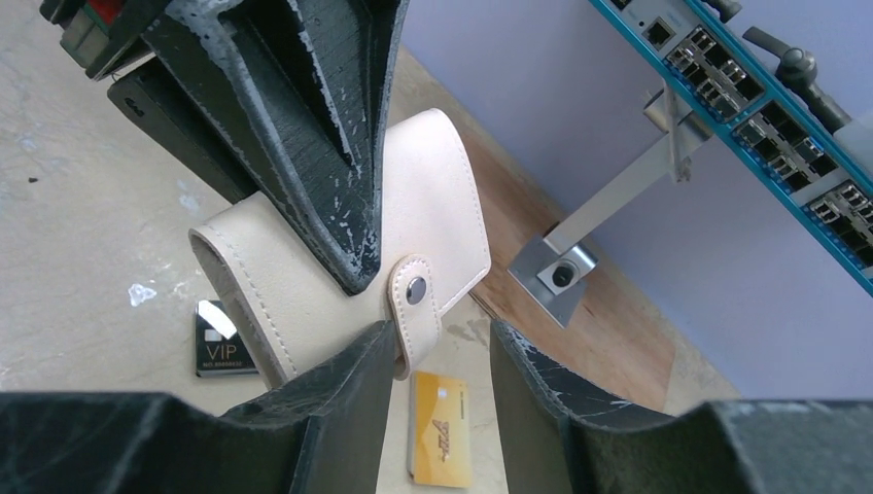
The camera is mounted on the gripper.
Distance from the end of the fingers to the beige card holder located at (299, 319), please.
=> about 4.8 cm
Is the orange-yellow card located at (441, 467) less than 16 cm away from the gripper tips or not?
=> no
